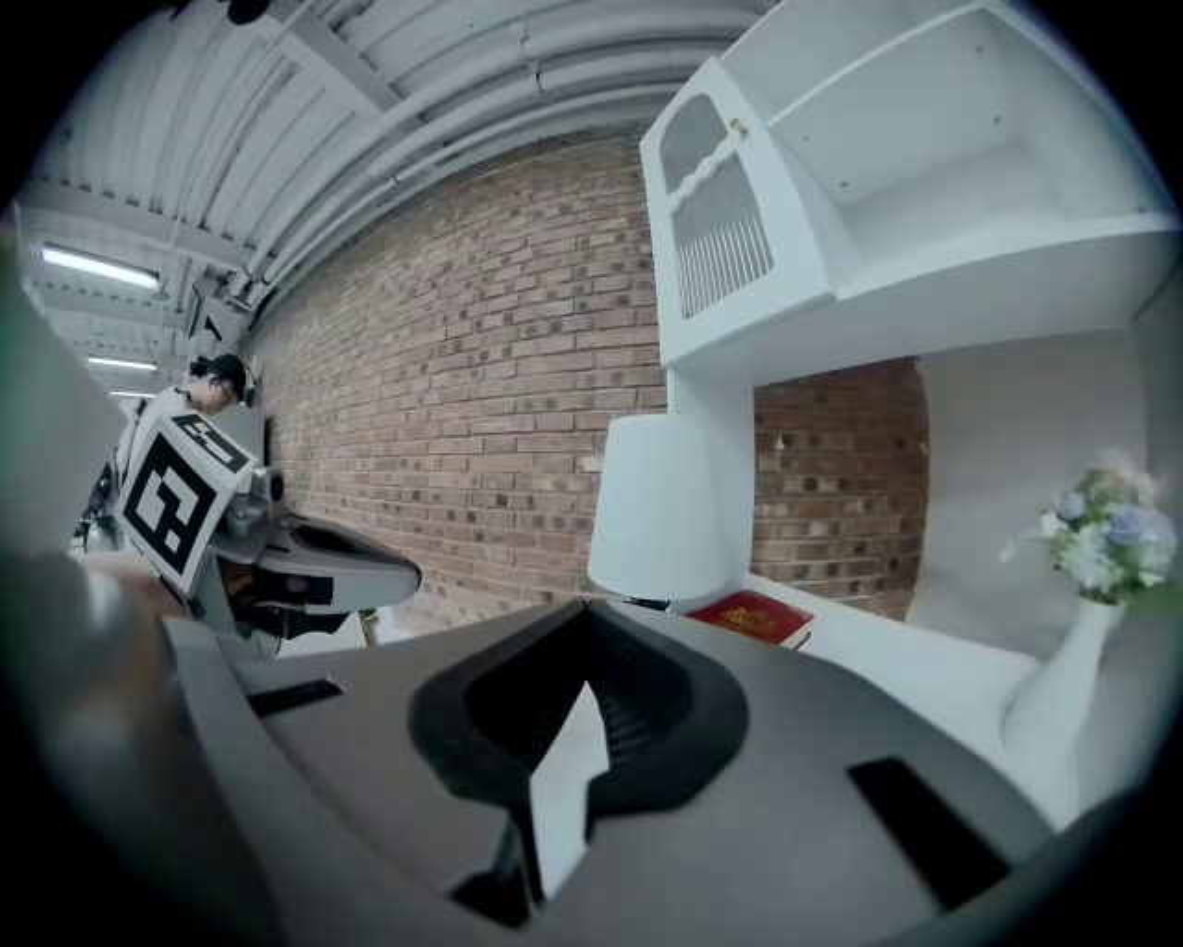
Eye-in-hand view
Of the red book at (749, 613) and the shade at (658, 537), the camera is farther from the red book.
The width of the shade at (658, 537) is 4.9 inches.
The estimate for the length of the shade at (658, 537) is 7.0 inches.
